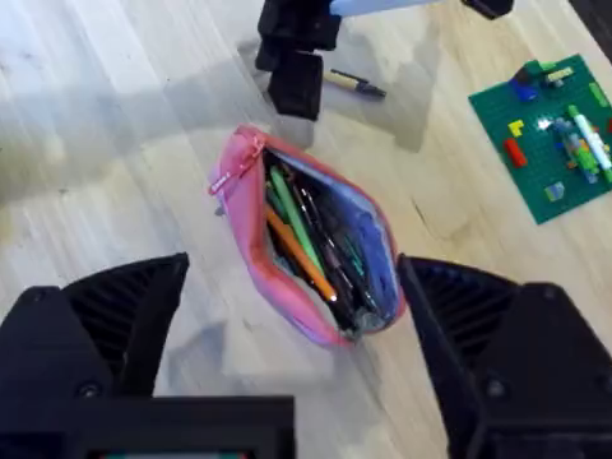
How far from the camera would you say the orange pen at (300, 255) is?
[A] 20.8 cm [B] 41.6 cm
[B]
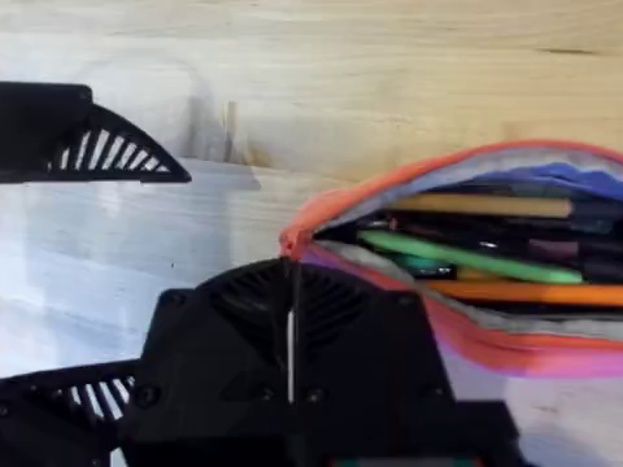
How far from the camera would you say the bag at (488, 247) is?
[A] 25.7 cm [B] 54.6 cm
[A]
